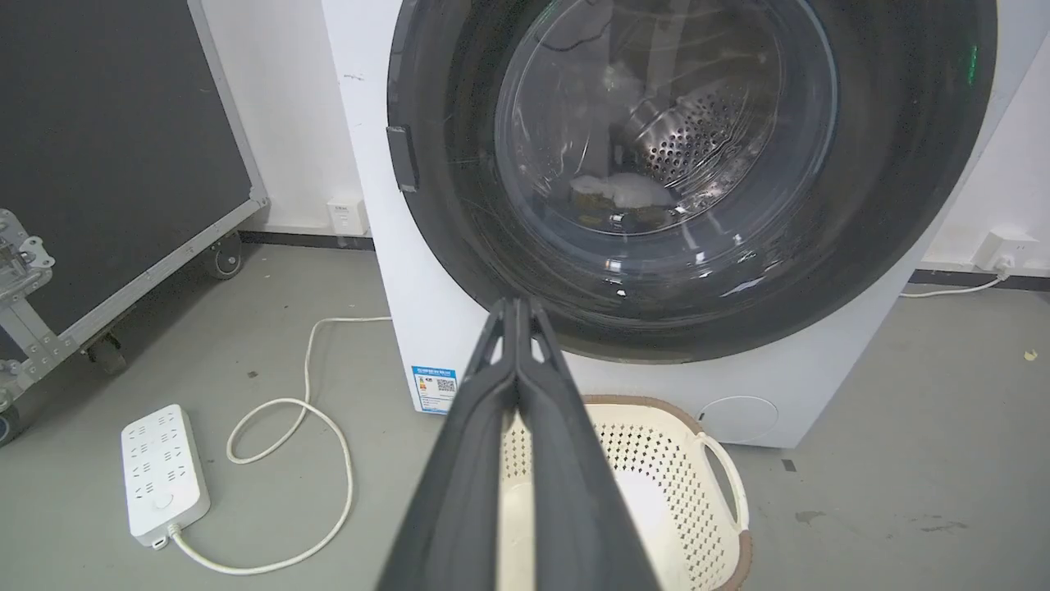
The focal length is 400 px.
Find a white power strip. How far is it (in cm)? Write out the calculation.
Location: (166, 489)
Endpoints: (125, 487), (200, 467)
Span in the image = √((200 − 125)² + (487 − 467)²) = 78 px
Physical span ≈ 11.1 cm
Distance = focal length × physical span ÷ span in the image = 400 × 11.1 ÷ 78 = 56.9 cm
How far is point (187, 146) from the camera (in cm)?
85.4
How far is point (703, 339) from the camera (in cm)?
44.6
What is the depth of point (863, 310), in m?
0.45
